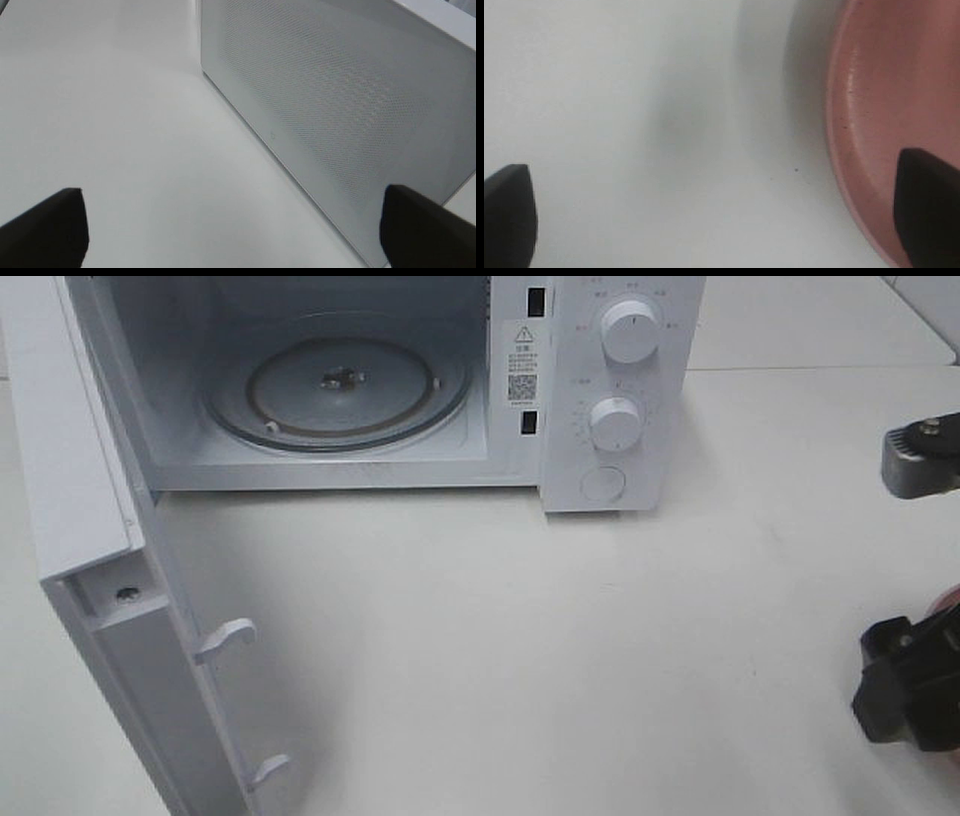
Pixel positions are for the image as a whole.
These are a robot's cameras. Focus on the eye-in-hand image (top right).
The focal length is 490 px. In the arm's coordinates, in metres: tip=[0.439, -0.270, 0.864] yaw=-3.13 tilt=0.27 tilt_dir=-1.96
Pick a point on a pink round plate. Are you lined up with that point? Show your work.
Pink round plate: at (904, 69)
Where the gripper would land: (677, 103)
Offset right in the picture ~ 0.105 m
Offset up in the picture ~ 0.017 m
Picture right, in the arm's axes = (cos(yaw), sin(yaw)) = (cos(-3.13), sin(-3.13)) = (-1.000, -0.012)
Picture up, in the arm's axes = (-sin(yaw), cos(yaw)) = (0.012, -1.000)
Move = offset right * picture right + offset up * picture up = 0.105 * (-1.000, -0.012) + 0.017 * (0.012, -1.000) = (-0.105, -0.018) m
Target = tip + move = (0.439, -0.270) + (-0.105, -0.018) = (0.334, -0.288) m
Distance to move = sqrt((-0.105)**2 + (-0.018)**2) = 0.107 m
Lined up (within 0.02 m)? 0.107 >= 0.02, so no
